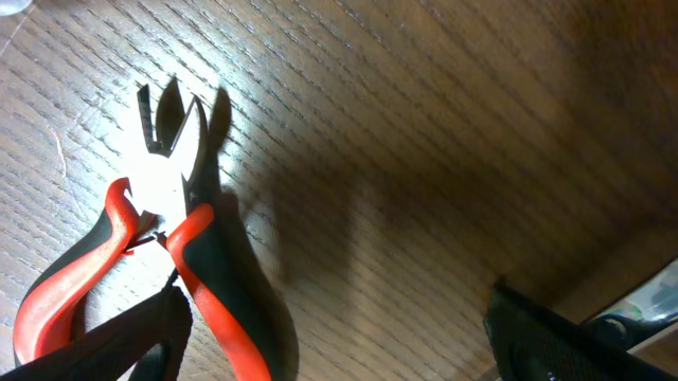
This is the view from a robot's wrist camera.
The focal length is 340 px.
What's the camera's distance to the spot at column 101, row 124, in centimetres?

Roughly 8.4 centimetres from the viewpoint.

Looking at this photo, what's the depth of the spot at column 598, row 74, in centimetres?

About 7.1 centimetres.

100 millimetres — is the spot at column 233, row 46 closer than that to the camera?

Yes

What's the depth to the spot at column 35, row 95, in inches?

Estimated at 3.3 inches.

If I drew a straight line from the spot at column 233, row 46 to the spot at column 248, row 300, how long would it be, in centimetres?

approx 6.6 centimetres

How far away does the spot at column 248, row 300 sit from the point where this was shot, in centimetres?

It's about 9.7 centimetres away.

